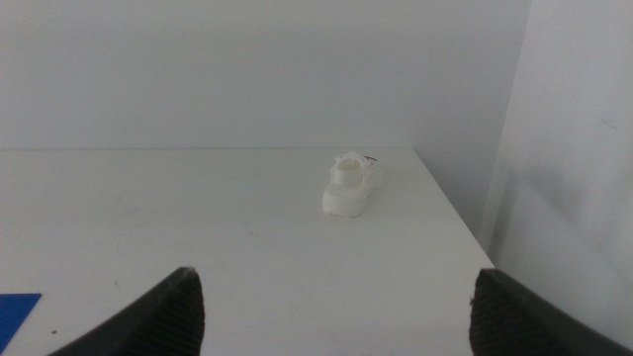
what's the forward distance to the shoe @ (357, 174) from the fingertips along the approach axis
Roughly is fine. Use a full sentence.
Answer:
To be level with the shoe @ (357, 174), the gripper must still advance 37cm.
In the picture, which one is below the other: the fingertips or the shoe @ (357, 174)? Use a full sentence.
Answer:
In the picture, the fingertips are below the shoe @ (357, 174).
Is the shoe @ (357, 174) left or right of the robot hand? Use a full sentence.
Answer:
Aligning the TCP with the shoe @ (357, 174) requires a shift to the right.
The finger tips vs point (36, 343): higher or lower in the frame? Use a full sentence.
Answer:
In the frame, the finger tips appear higher than point (36, 343).
